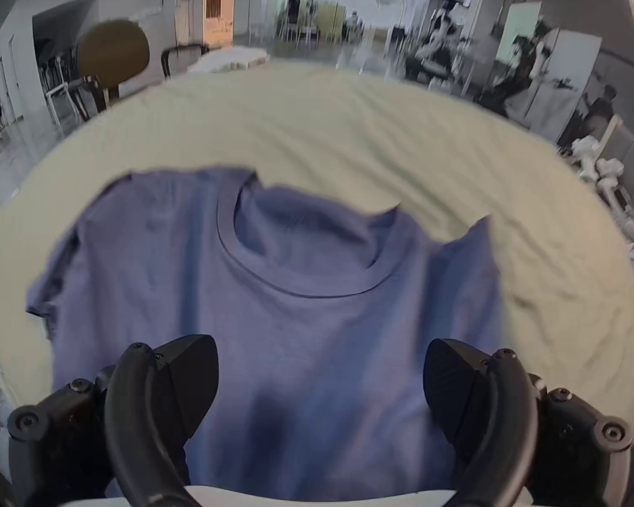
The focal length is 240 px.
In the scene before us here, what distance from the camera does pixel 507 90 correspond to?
1.596 m

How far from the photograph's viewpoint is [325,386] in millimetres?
137

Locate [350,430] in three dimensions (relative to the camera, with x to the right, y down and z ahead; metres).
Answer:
(0.019, 0.105, 0.117)

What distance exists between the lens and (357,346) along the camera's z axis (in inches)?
5.97

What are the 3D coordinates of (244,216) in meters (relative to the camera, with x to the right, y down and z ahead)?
(-0.064, -0.032, 0.204)

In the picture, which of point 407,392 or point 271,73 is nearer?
point 407,392

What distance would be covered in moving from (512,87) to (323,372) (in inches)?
120.68

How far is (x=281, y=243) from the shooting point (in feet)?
0.633

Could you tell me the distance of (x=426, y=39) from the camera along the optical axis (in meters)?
2.423

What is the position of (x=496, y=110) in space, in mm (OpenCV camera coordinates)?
(1858, -1439, 1703)

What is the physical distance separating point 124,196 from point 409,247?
30.4 centimetres

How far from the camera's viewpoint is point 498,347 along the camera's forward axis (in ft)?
0.477

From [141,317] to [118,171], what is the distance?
9.31 inches

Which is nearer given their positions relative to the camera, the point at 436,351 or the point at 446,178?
the point at 436,351

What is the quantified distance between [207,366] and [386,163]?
30.2 centimetres

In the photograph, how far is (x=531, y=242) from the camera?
24.0 cm

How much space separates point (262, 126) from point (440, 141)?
32.2 centimetres

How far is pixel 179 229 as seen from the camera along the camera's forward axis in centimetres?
19.5

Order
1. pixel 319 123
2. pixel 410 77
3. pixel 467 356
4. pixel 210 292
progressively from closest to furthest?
pixel 467 356
pixel 210 292
pixel 319 123
pixel 410 77

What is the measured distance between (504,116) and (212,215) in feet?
9.439

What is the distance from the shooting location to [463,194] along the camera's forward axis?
0.276m

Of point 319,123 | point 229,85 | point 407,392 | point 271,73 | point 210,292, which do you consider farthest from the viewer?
point 271,73

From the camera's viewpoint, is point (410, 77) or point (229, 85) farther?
point (410, 77)
